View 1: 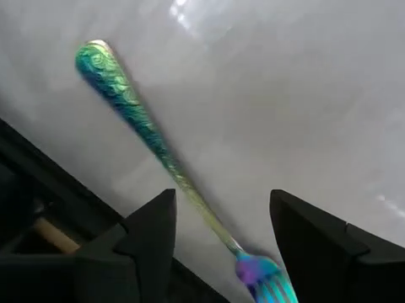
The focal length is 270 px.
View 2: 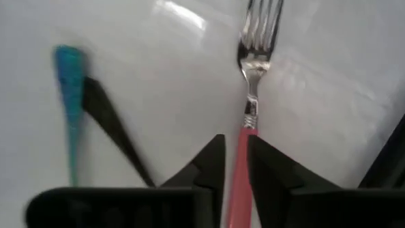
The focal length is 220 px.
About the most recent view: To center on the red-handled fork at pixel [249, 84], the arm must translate right.
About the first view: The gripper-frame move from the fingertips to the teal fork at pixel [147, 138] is 3.9 centimeters left, 1.0 centimeters up and 5.3 centimeters forward.
